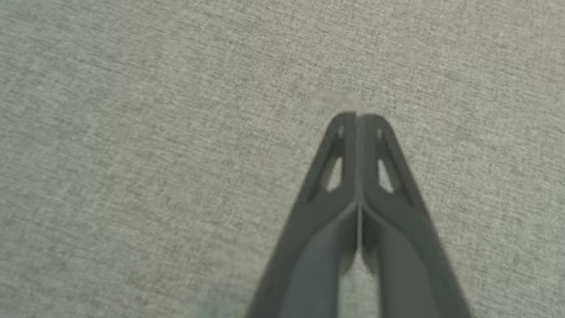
The point at (x=172, y=299) is at a depth of 6.5 inches.
In camera coordinates, the point at (x=171, y=265) has a depth of 6.6 inches.
The camera's distance to the point at (x=531, y=126) comes out to 7.2 inches.
Looking through the camera, the point at (x=529, y=309) is about 6.4 inches away.
The Euclidean distance from the point at (x=58, y=257) to the point at (x=172, y=299) measures 1.5 inches.
From the lens, the point at (x=85, y=218) is about 6.8 inches away.
Measured from the camera, the point at (x=190, y=235) is 6.7 inches away.
